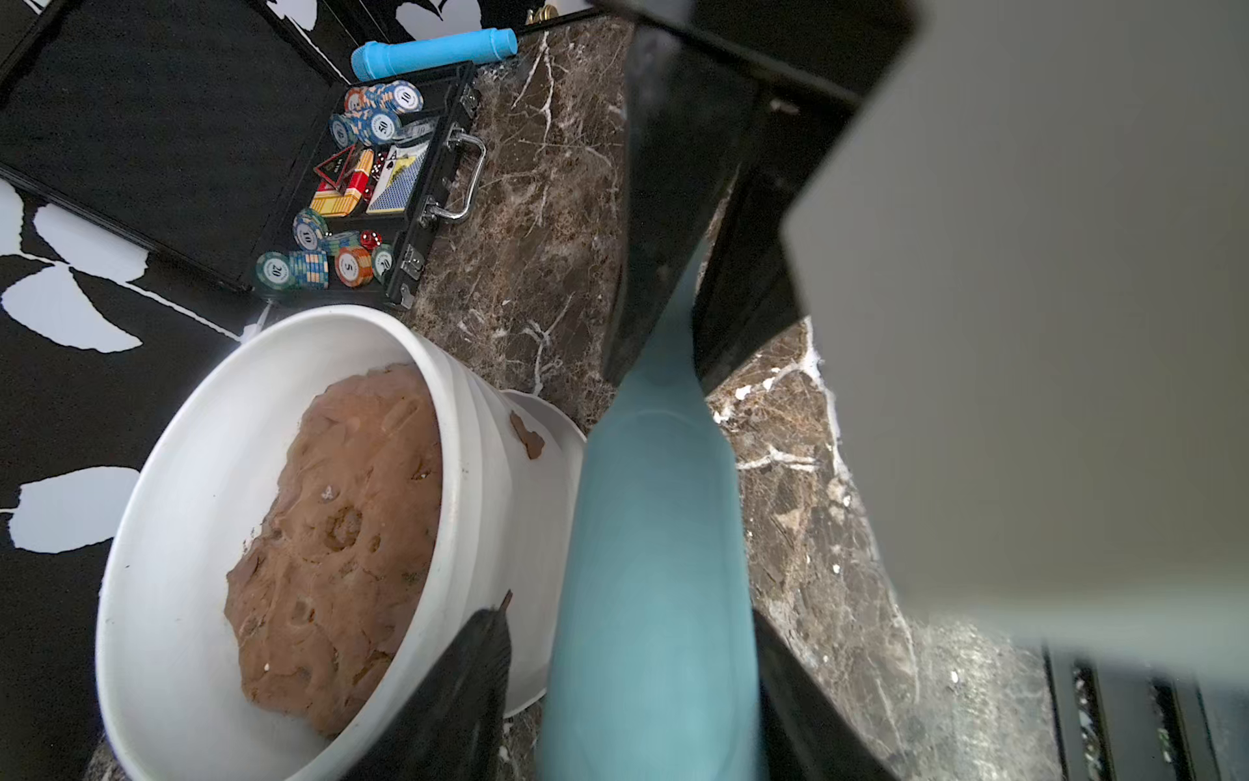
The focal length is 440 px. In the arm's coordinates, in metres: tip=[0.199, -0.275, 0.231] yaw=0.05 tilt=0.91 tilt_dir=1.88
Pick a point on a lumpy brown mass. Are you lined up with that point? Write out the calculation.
Lumpy brown mass: pixel (327, 581)
Going straight down, the gripper lands at: (615, 627)
Offset right in the picture: about -0.190 m
Offset up in the picture: about 0.008 m
Picture right, in the arm's axes = (cos(yaw), sin(yaw)) = (cos(0.05), sin(0.05)) = (0.999, 0.050)
Picture up, in the arm's axes = (-sin(yaw), cos(yaw)) = (-0.050, 0.999)
Move = offset right * picture right + offset up * picture up = -0.190 * (0.999, 0.050) + 0.008 * (-0.050, 0.999) = (-0.190, -0.002) m
Goal = tip + move = (0.199, -0.275) + (-0.190, -0.002) = (0.009, -0.277) m
Length of the move = sqrt((-0.190)^2 + (-0.002)^2) = 0.190 m
Lined up (within 0.02 m)? 0.190 >= 0.02, so no
